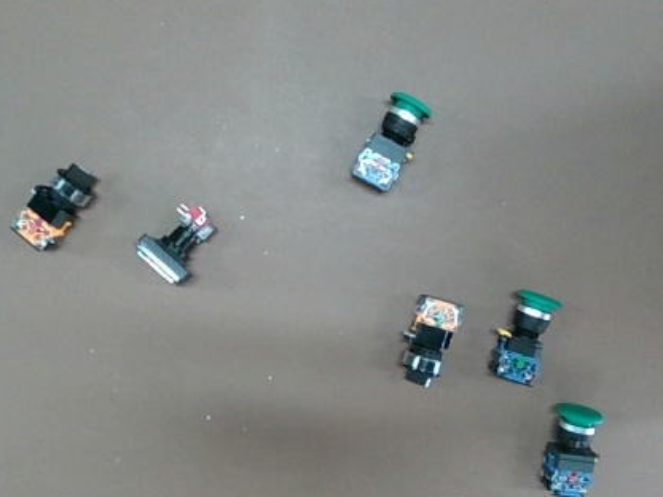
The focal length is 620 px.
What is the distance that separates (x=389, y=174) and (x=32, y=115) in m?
0.314

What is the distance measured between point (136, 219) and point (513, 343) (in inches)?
13.67

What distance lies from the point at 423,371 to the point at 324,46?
11.53 inches

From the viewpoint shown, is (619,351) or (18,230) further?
(619,351)

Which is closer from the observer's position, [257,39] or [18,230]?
[18,230]

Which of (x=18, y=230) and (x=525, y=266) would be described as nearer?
(x=18, y=230)

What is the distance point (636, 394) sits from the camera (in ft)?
1.857

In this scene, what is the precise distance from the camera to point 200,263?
543 millimetres

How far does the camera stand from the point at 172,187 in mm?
540

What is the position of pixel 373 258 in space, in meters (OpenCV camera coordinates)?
(0.037, 0.010, 0.551)

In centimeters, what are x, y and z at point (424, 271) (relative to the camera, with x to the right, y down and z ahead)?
(8.2, 2.1, 55.4)

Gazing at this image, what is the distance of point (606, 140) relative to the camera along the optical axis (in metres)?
0.560

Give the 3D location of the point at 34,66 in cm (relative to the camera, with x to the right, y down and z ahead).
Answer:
(-25.9, -15.9, 53.2)

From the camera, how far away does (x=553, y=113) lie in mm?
557

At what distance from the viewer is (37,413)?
53.8 centimetres

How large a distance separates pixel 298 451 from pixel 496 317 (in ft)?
0.708

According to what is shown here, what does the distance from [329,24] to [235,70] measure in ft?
0.294

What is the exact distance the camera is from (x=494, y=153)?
0.555 m

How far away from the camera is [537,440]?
0.562m

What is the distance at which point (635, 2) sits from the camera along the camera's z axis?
559mm

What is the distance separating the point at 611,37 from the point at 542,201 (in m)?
0.150
